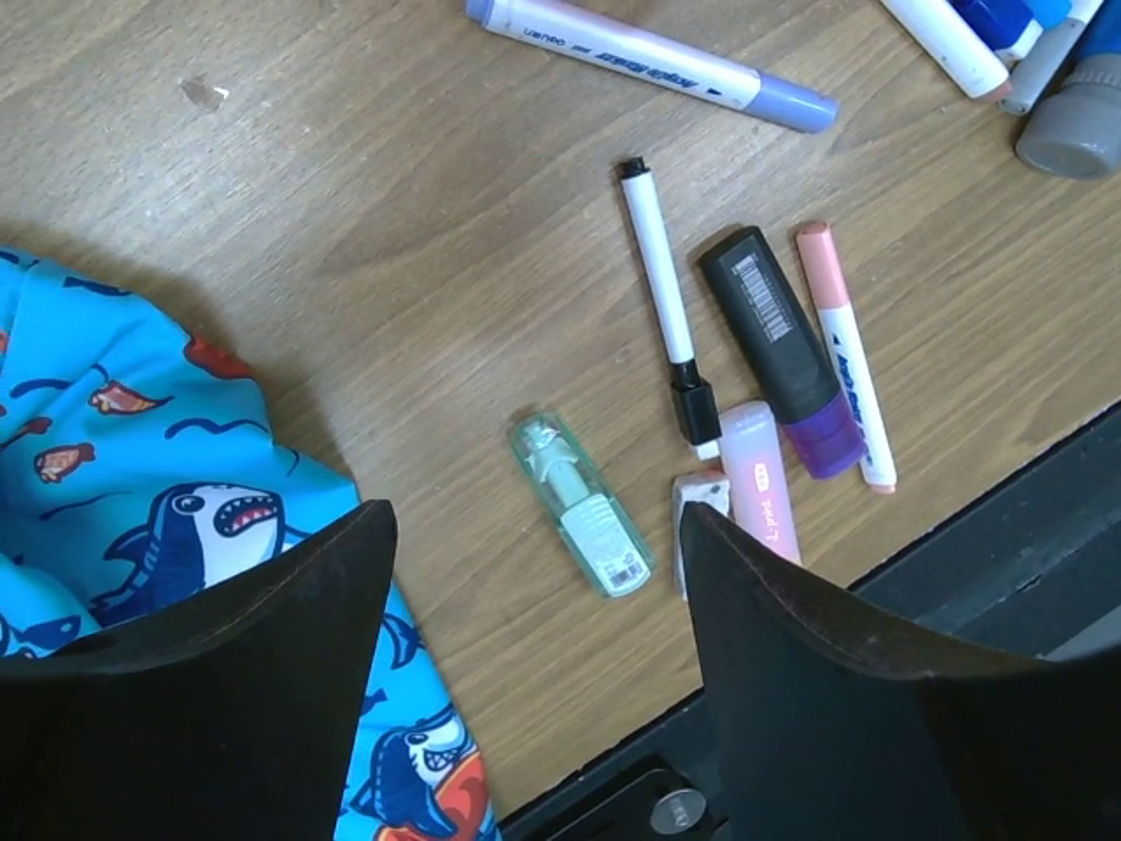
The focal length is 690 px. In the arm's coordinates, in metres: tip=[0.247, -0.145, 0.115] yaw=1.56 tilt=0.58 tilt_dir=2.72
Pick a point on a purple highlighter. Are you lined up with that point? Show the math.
Purple highlighter: at (768, 323)
Where the gripper would land: (475, 386)
Error right in the picture: about 0.104 m
Error up in the picture: about 0.021 m
Picture right, in the arm's axes = (cos(yaw), sin(yaw)) = (cos(1.56), sin(1.56)) = (0.011, 1.000)
Picture up, in the arm's axes = (-sin(yaw), cos(yaw)) = (-1.000, 0.011)
Move = error right * picture right + error up * picture up = 0.104 * (0.011, 1.000) + 0.021 * (-1.000, 0.011) = (-0.020, 0.104) m
New position = tip + move = (0.247, -0.145) + (-0.020, 0.104) = (0.227, -0.041) m
Distance to move = sqrt((-0.020)^2 + 0.104^2) = 0.106 m
Lined up (within 0.02 m)? 0.106 >= 0.02, so no
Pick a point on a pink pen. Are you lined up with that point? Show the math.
Pink pen: at (748, 445)
Where the gripper would land: (475, 386)
Error right in the picture: about 0.102 m
Error up in the picture: about -0.028 m
Picture right, in the arm's axes = (cos(yaw), sin(yaw)) = (cos(1.56), sin(1.56)) = (0.011, 1.000)
Picture up, in the arm's axes = (-sin(yaw), cos(yaw)) = (-1.000, 0.011)
Move = error right * picture right + error up * picture up = 0.102 * (0.011, 1.000) + (-0.028) * (-1.000, 0.011) = (0.029, 0.102) m
New position = tip + move = (0.247, -0.145) + (0.029, 0.102) = (0.276, -0.043) m
Distance to move = sqrt(0.029^2 + 0.102^2) = 0.106 m
Lined up (within 0.02 m)? 0.106 >= 0.02, so no
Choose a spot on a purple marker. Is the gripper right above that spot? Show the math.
Purple marker: at (570, 30)
Where the gripper would land: (475, 386)
Error right in the picture: about 0.030 m
Error up in the picture: about 0.109 m
Picture right, in the arm's axes = (cos(yaw), sin(yaw)) = (cos(1.56), sin(1.56)) = (0.011, 1.000)
Picture up, in the arm's axes = (-sin(yaw), cos(yaw)) = (-1.000, 0.011)
Move = error right * picture right + error up * picture up = 0.030 * (0.011, 1.000) + 0.109 * (-1.000, 0.011) = (-0.109, 0.031) m
New position = tip + move = (0.247, -0.145) + (-0.109, 0.031) = (0.138, -0.114) m
Distance to move = sqrt((-0.109)^2 + 0.031^2) = 0.113 m
Lined up (within 0.02 m)? 0.113 >= 0.02, so no
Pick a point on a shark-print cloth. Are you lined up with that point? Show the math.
Shark-print cloth: at (149, 486)
Where the gripper would land: (475, 386)
Error right in the picture: about -0.100 m
Error up in the picture: about -0.014 m
Picture right, in the arm's axes = (cos(yaw), sin(yaw)) = (cos(1.56), sin(1.56)) = (0.011, 1.000)
Picture up, in the arm's axes = (-sin(yaw), cos(yaw)) = (-1.000, 0.011)
Move = error right * picture right + error up * picture up = -0.100 * (0.011, 1.000) + (-0.014) * (-1.000, 0.011) = (0.013, -0.100) m
New position = tip + move = (0.247, -0.145) + (0.013, -0.100) = (0.260, -0.245) m
Distance to move = sqrt(0.013^2 + (-0.100)^2) = 0.101 m
Lined up (within 0.02 m)? 0.101 >= 0.02, so no
